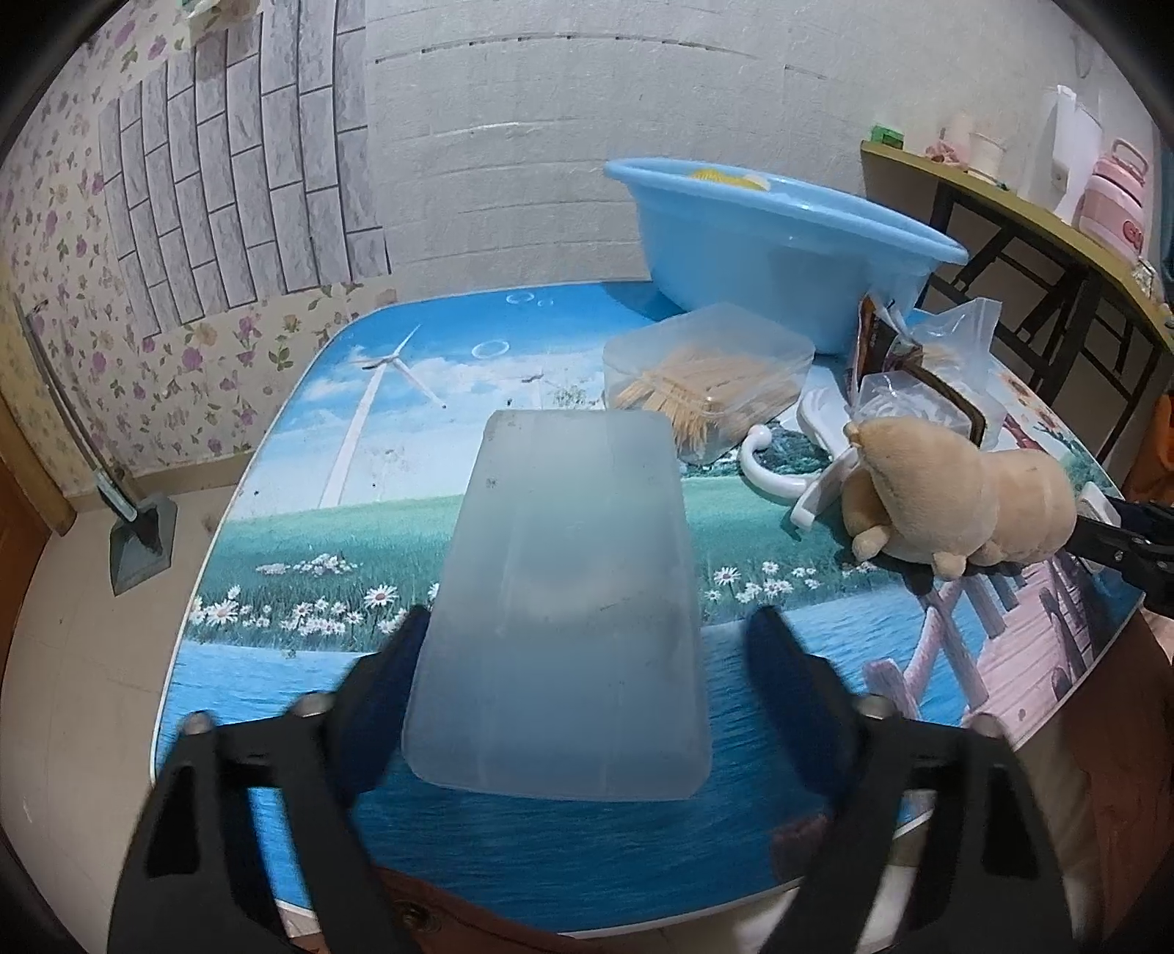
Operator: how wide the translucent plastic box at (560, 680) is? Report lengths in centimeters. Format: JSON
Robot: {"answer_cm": 5.9}
